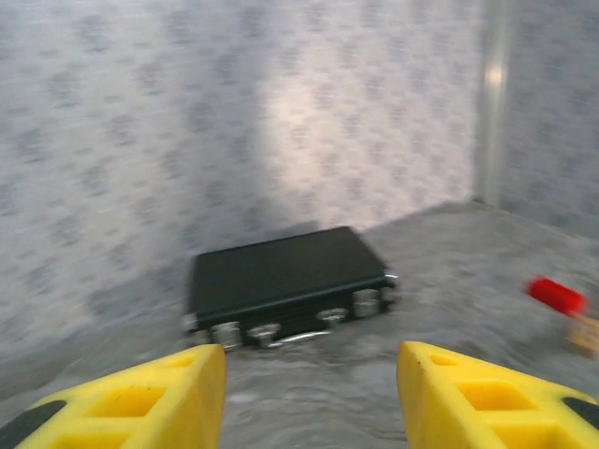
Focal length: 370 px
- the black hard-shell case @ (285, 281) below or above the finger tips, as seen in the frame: above
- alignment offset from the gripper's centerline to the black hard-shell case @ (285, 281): 3.1 cm to the left; 22.4 cm down
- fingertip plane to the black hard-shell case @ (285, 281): 36.7 cm
